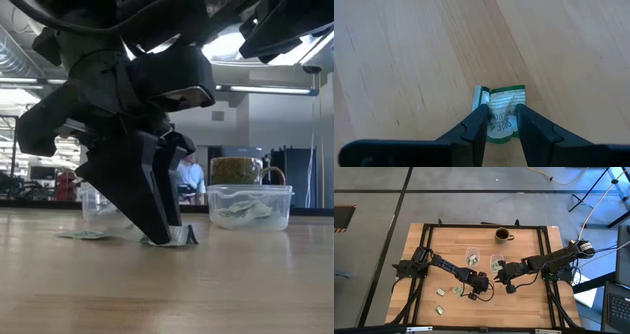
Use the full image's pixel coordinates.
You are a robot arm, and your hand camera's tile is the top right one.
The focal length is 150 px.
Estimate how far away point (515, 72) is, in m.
0.101
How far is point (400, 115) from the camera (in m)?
0.102
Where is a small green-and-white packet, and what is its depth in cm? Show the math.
Position in the image: (504, 107)
Endpoints: (498, 88), (498, 143)
Apparent size = 143 - 88 = 55 px
Physical size ≈ 3.5 cm
Depth = focal length * physical size / apparent size = 150 * 3.5 / 55 = 9.5 cm
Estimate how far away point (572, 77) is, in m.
0.099
